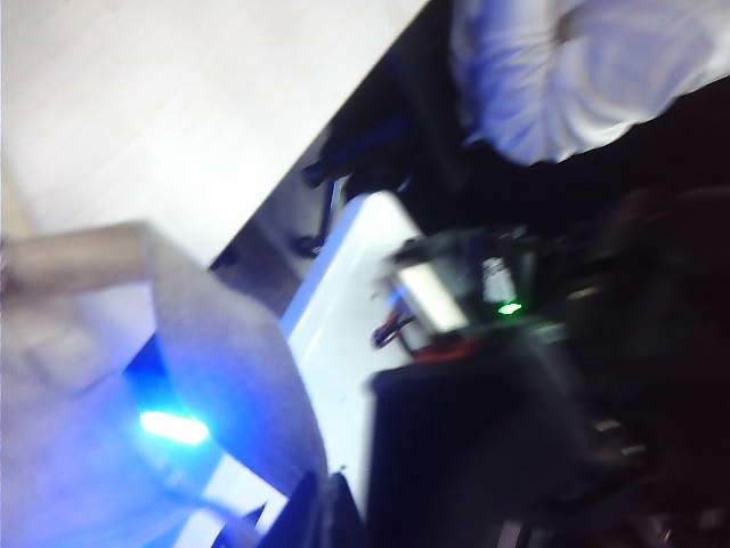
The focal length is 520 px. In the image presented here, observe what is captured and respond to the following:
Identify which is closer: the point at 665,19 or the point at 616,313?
the point at 616,313

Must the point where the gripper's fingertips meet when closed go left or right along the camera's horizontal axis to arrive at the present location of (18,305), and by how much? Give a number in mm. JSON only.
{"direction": "left", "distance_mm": 162}

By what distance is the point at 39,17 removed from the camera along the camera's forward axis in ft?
0.816

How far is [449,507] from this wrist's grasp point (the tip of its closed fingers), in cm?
4.4

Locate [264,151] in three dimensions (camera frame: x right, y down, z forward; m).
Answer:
(-0.076, -0.085, 0.354)

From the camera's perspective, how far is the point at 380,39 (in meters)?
0.433

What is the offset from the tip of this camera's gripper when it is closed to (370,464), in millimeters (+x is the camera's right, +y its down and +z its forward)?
(8, 13, 46)

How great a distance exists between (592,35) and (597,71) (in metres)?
0.044

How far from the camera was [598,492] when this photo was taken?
0.148 m

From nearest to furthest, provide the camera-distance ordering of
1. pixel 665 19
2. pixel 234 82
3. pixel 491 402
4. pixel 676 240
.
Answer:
pixel 491 402, pixel 676 240, pixel 234 82, pixel 665 19

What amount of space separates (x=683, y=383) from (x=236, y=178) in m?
0.276

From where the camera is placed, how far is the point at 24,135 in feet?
0.816

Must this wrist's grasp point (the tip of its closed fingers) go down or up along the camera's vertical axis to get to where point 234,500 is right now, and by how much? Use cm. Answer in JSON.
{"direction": "down", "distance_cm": 11.2}

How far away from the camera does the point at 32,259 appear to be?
0.249 m

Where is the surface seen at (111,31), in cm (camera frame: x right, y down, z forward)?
(-13.9, -12.9, 27.4)

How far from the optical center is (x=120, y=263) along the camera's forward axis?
0.878 feet

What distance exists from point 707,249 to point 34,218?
0.289m

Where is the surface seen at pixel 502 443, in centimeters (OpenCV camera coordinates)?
(3.0, 4.0, 12.4)

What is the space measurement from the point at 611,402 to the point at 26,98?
28.1 centimetres

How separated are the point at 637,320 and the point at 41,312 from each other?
0.866 feet

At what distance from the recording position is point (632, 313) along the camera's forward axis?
161 millimetres

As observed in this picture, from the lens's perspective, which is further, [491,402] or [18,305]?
[18,305]

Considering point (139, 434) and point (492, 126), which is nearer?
point (139, 434)

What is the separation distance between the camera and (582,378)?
0.470ft

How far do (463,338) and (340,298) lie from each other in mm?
297

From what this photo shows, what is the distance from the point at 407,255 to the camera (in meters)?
0.138

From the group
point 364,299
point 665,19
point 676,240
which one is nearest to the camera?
point 676,240
